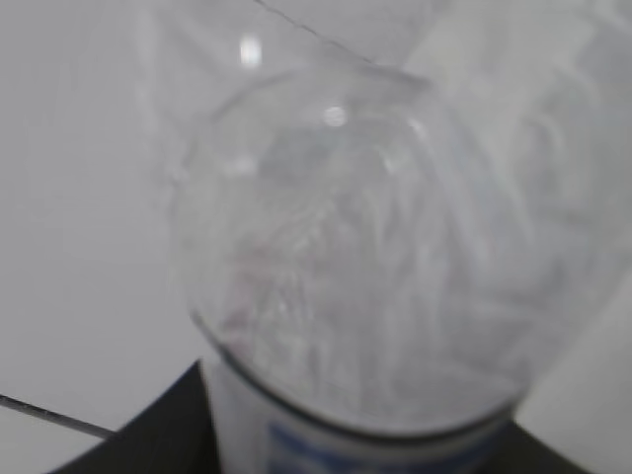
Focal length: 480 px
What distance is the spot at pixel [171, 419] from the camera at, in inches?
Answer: 3.0 inches
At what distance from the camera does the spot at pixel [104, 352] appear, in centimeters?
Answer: 35.2 centimeters
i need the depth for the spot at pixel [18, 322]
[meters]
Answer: 0.338 meters
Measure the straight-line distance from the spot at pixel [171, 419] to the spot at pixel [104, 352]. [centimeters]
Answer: 31.0 centimeters
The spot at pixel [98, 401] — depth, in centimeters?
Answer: 34.6 centimeters
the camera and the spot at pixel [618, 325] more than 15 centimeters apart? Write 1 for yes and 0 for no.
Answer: 1
